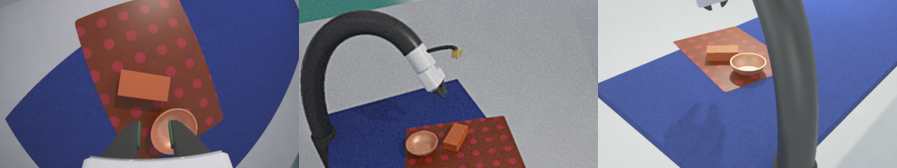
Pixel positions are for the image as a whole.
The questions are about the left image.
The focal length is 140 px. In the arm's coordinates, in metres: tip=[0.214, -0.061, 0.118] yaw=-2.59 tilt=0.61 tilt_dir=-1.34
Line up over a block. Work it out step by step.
Block: pixel (143, 86)
Where the gripper would land if lowered vertically: (135, 99)
Error right in the image ≈ 0.015 m
Error up in the image ≈ 0.031 m
Image right, in the arm's axes = (cos(yaw), sin(yaw)) = (cos(-2.59), sin(-2.59)) = (-0.852, -0.524)
Image up, in the arm's axes = (-sin(yaw), cos(yaw)) = (0.524, -0.852)
Move = error right * image right + error up * image up = 0.015 * (-0.852, -0.524) + 0.031 * (0.524, -0.852) = (0.003, -0.034) m
Goal = tip + move = (0.214, -0.061) + (0.003, -0.034) = (0.217, -0.095) m
Distance to move = sqrt(0.003^2 + (-0.034)^2) = 0.034 m
Lined up before moving (within 0.02 m)? 0.034 >= 0.02, so no
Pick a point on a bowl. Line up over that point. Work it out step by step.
Bowl: pixel (162, 129)
Where the gripper would land if lowered vertically: (135, 99)
Error right in the image ≈ 0.059 m
Error up in the image ≈ -0.076 m
Image right, in the arm's axes = (cos(yaw), sin(yaw)) = (cos(-2.59), sin(-2.59)) = (-0.852, -0.524)
Image up, in the arm's axes = (-sin(yaw), cos(yaw)) = (0.524, -0.852)
Move = error right * image right + error up * image up = 0.059 * (-0.852, -0.524) + (-0.076) * (0.524, -0.852) = (-0.090, 0.034) m
Goal = tip + move = (0.214, -0.061) + (-0.090, 0.034) = (0.124, -0.027) m
Distance to move = sqrt((-0.090)^2 + 0.034^2) = 0.096 m
Lined up before moving (within 0.02 m)? 0.096 >= 0.02, so no
